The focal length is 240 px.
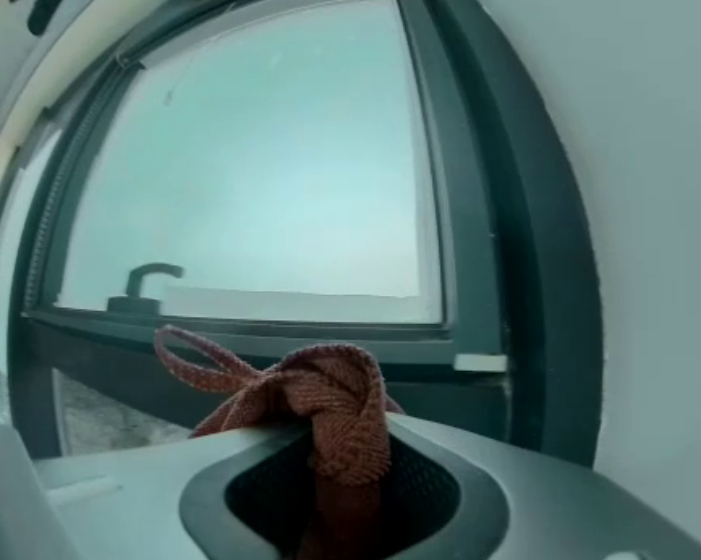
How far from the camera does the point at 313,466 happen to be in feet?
0.251

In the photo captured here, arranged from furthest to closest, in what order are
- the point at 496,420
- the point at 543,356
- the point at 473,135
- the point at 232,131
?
the point at 232,131 > the point at 473,135 > the point at 496,420 > the point at 543,356

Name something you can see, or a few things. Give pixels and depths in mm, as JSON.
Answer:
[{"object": "reddish-brown cloth", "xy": [339, 395], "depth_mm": 81}, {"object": "handle", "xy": [133, 305], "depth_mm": 253}]

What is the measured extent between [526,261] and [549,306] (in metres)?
0.030

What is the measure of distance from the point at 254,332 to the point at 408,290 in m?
0.146

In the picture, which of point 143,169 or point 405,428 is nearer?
point 405,428

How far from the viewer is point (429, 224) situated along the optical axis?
219 millimetres

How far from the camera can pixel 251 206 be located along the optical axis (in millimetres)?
294

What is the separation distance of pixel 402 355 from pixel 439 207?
0.395 feet

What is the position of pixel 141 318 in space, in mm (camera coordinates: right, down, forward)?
(-250, 42, 238)

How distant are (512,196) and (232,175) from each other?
33.4 cm

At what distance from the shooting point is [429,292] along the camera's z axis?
0.224 metres

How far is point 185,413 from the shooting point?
18.2 cm

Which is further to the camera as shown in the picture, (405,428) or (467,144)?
(467,144)

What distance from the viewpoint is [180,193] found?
0.328 metres

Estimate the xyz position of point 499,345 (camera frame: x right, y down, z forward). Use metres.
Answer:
(0.091, 0.039, 0.132)

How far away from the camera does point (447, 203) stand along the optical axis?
0.162 metres

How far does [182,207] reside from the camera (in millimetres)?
320
